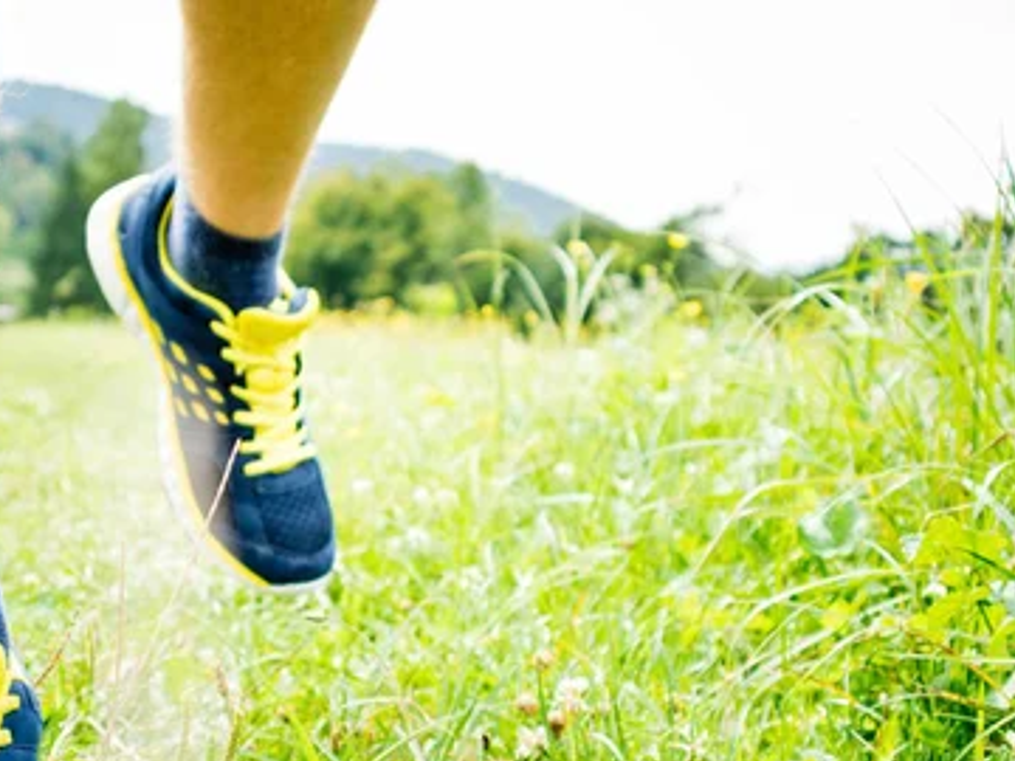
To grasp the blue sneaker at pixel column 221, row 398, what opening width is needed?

around 8.5 centimetres

